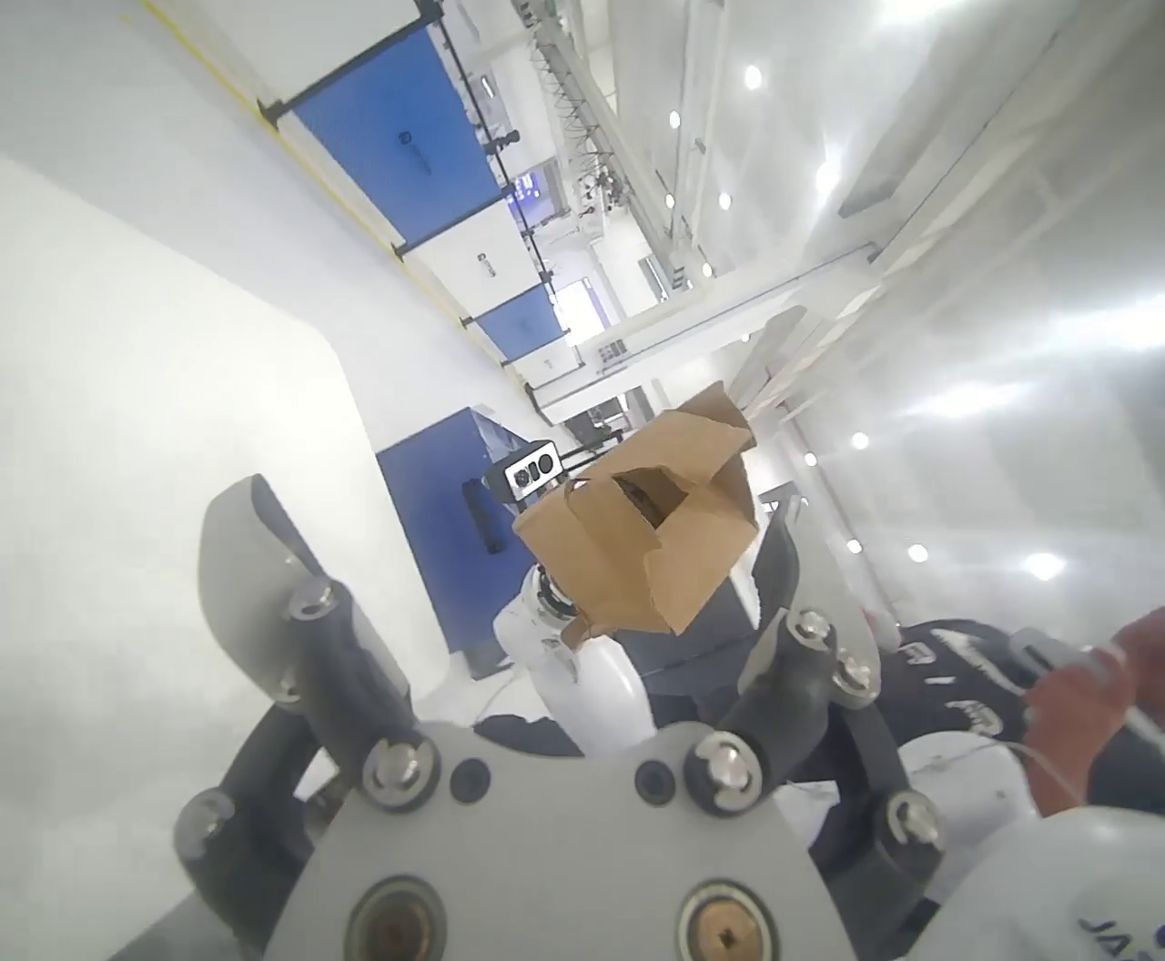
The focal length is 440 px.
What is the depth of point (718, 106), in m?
4.97
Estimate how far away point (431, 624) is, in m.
0.66
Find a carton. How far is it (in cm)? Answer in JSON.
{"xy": [639, 537], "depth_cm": 20.2}
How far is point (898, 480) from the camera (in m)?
6.16
